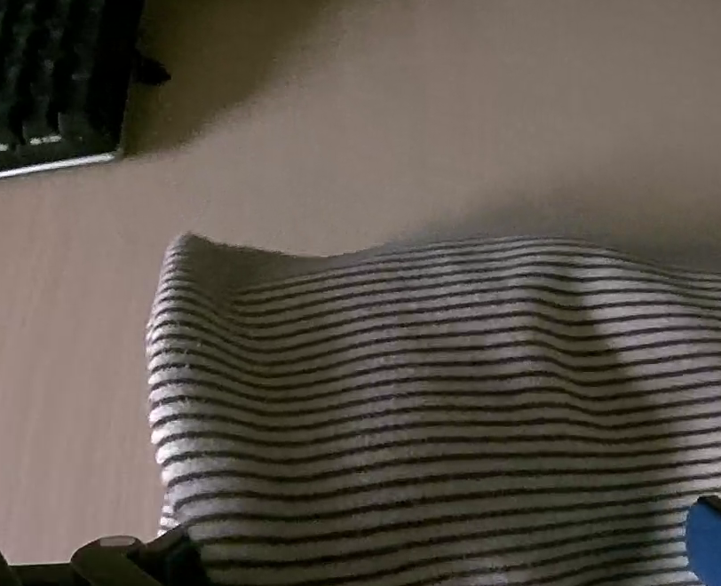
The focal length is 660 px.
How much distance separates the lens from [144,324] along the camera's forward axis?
0.230m

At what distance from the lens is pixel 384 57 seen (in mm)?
300

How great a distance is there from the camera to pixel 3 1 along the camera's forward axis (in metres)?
0.275

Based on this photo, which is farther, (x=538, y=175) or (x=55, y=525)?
(x=538, y=175)

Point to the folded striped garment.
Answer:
(514, 409)

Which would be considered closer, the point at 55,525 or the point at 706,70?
the point at 55,525

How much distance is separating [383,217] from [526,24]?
0.148 m

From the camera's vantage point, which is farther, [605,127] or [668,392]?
[605,127]

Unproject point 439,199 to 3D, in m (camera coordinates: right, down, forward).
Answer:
(0.030, -0.036, 0.249)

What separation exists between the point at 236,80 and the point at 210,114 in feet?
0.080

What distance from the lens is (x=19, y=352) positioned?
226mm

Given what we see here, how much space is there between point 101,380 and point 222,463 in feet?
0.355

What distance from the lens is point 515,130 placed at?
10.52 inches

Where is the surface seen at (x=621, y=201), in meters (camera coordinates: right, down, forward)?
(0.102, -0.037, 0.246)

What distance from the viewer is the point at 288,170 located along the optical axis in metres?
0.263

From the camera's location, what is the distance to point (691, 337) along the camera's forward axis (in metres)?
0.157

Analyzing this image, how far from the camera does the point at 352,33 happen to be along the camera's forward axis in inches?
12.27

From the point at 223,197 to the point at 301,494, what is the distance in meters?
0.154
